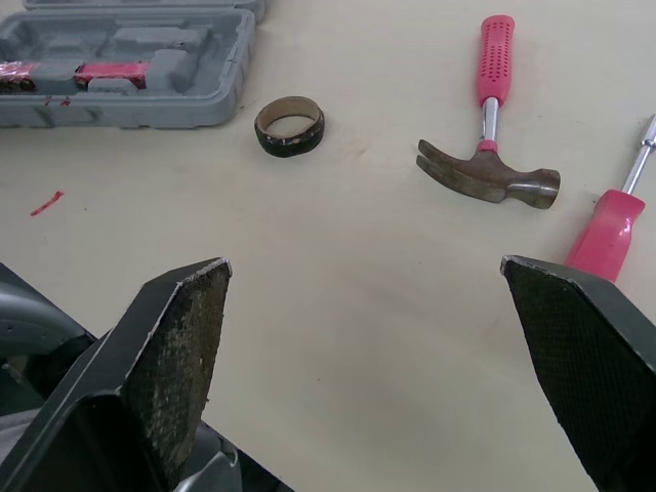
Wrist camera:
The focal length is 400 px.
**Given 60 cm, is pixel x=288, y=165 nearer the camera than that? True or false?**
true

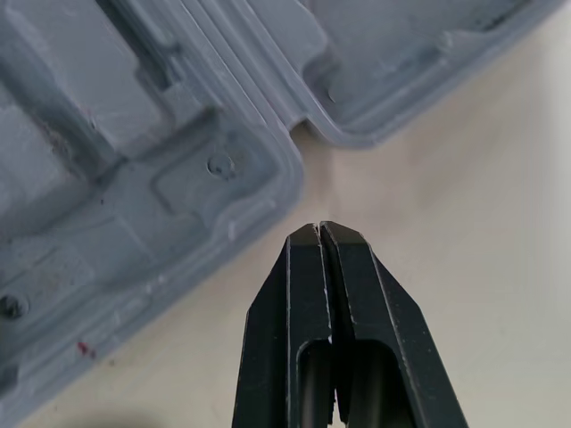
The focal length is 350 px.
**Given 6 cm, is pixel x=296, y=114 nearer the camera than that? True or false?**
false

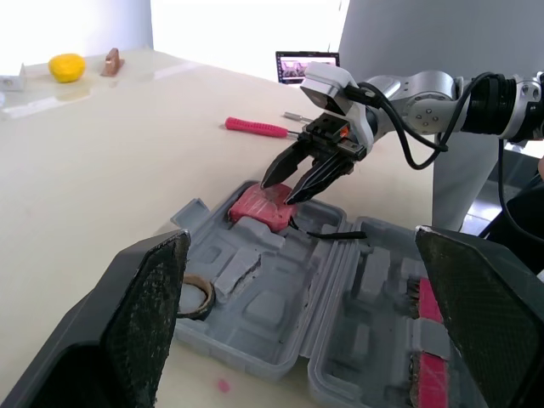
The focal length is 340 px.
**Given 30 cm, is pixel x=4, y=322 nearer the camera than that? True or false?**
true

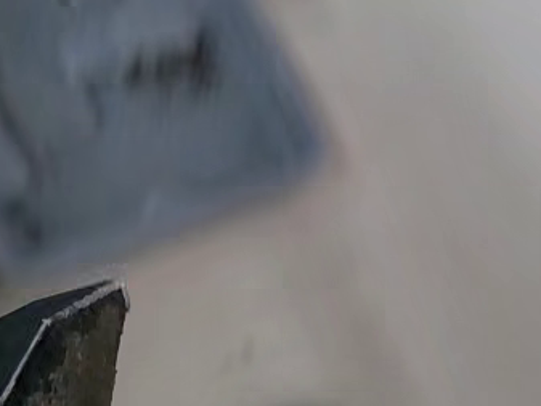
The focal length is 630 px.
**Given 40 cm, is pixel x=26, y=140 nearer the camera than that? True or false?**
true

